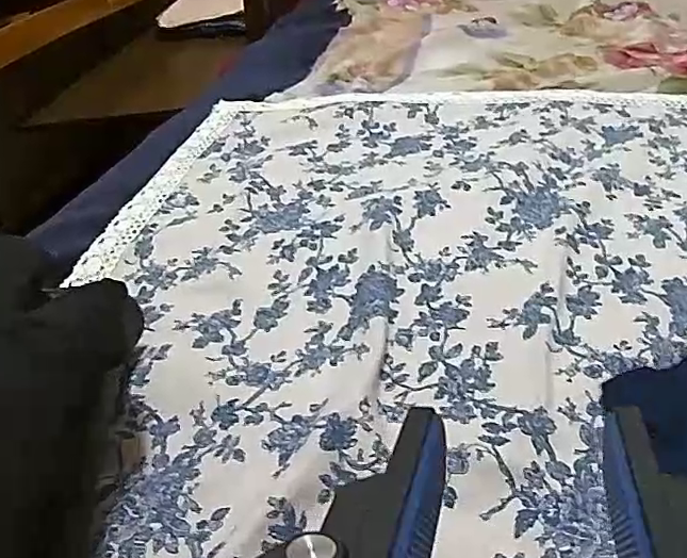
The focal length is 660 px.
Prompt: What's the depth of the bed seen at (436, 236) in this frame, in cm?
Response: about 49 cm

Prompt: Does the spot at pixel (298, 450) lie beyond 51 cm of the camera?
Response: no

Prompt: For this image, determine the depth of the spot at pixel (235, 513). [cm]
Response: about 29 cm

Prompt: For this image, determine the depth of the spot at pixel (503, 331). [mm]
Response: about 388 mm

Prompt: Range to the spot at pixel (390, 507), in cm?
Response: about 9 cm

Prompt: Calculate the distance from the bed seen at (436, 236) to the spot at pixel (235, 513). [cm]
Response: about 27 cm

